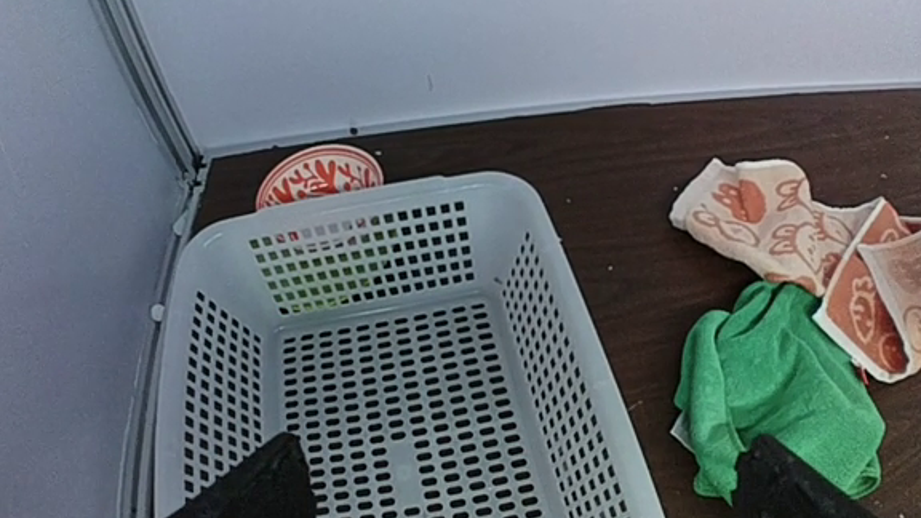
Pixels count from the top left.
**Forward gap along the tool axis between gripper tips and the green towel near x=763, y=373? (in centimeters) Just the number.**
20.6

**Camera view: the grey perforated plastic basket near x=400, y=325 left or right of the gripper?**
left

**How far is it, along the gripper's heading, from the fingertips to the grey perforated plastic basket? (in centimeters) Just the number.**
27.1

**Could you tell me how far to the left or right the green towel is from the fingers? (in centimeters)**
right by 17.6

